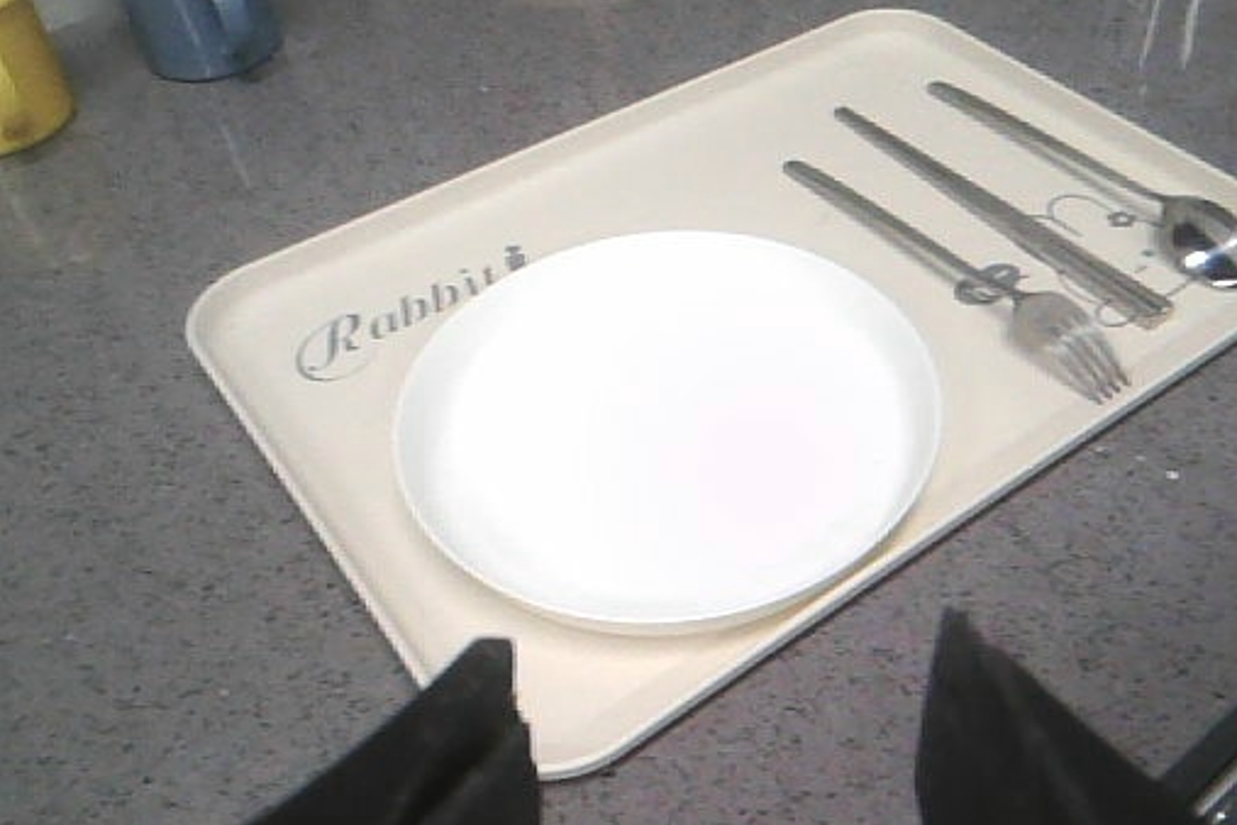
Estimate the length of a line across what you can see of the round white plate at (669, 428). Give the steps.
True size ≈ 18.0 cm
Edge pixels: (396, 432), (938, 432)
Apparent size = 938 − 396 = 542 px
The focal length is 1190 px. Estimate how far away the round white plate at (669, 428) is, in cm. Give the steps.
Depth = focal length × true size ÷ apparent size = 1190 × 18.0 ÷ 542 = 39.5 cm
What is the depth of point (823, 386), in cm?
42.4
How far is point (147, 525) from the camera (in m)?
0.40
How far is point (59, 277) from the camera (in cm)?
48.9
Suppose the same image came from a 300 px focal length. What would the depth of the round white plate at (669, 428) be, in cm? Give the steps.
Depth = focal length × true size ÷ apparent size = 300 × 18.0 ÷ 542 = 10.0 cm
